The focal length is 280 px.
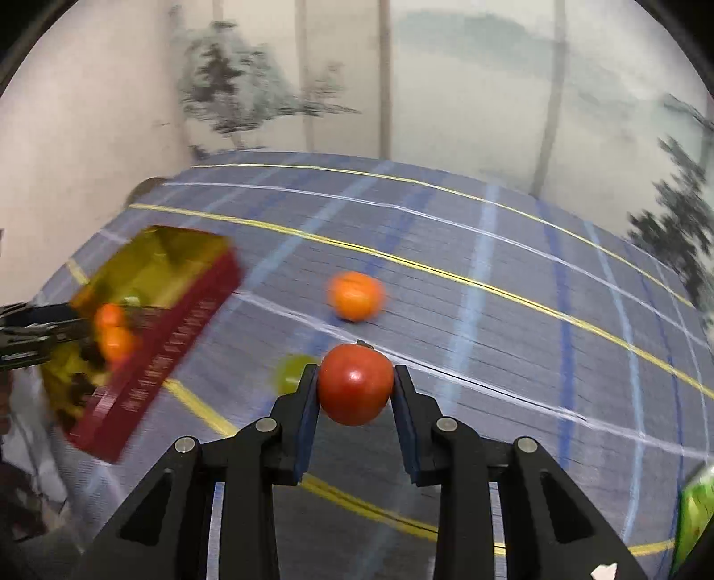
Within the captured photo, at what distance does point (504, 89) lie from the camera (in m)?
0.483

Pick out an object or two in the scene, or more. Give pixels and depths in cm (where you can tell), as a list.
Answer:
- tangerine (356, 296): 20.9 cm
- green tomato (292, 373): 16.1 cm
- green packet (694, 513)
- red tomato (356, 383): 9.8 cm
- tin (179, 312): 19.0 cm

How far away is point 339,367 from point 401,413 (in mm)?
29

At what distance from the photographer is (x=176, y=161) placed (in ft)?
4.501

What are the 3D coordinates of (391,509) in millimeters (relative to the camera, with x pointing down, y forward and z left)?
(122, 127, -22)

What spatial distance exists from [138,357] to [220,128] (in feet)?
5.244

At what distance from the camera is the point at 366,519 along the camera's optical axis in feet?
0.404

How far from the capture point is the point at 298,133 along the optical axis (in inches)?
42.07

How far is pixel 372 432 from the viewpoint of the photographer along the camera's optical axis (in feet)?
0.534

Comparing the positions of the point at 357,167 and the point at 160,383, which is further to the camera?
the point at 357,167

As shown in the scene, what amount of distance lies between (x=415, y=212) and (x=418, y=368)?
23.5 centimetres

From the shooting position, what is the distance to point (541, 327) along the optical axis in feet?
0.696

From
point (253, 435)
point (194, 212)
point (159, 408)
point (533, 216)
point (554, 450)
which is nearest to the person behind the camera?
point (253, 435)

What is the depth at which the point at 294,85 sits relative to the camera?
0.896m

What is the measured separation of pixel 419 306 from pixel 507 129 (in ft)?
2.268

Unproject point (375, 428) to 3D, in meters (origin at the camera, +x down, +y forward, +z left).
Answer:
(0.082, 0.164, -0.014)

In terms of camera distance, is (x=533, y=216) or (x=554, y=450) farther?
(x=533, y=216)

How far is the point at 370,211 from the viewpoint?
35.2cm
